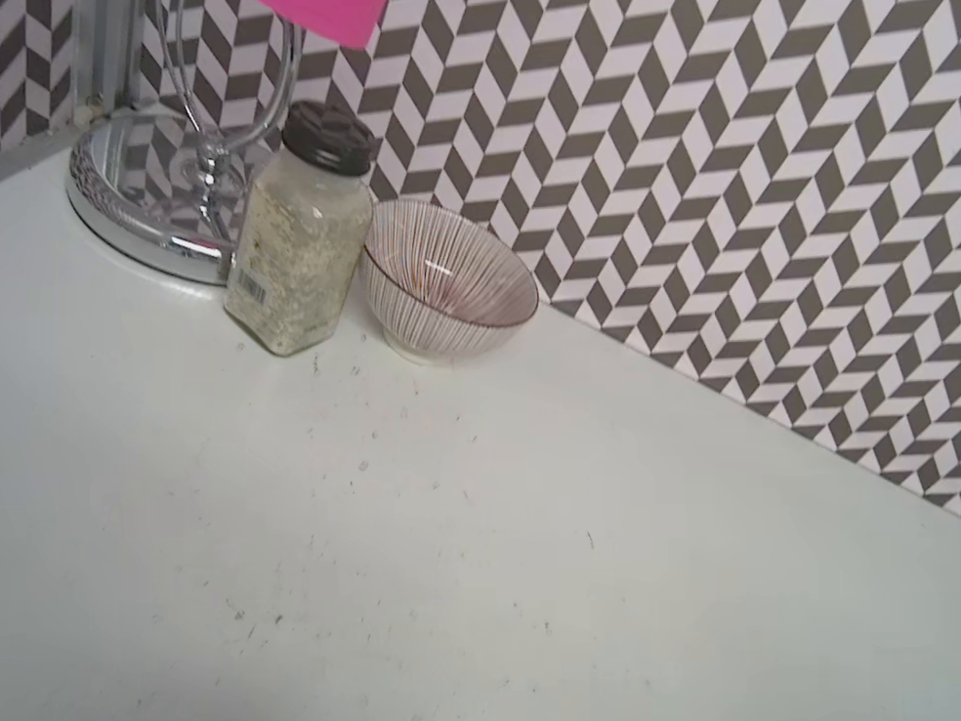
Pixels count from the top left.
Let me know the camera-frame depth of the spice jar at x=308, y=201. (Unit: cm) It's 30.8 centimetres away.
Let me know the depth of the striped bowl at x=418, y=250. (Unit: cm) It's 43.3 centimetres away.
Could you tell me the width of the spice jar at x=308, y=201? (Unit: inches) 2.3 inches
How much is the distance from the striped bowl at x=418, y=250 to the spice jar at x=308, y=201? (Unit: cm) About 13.1 centimetres apart.
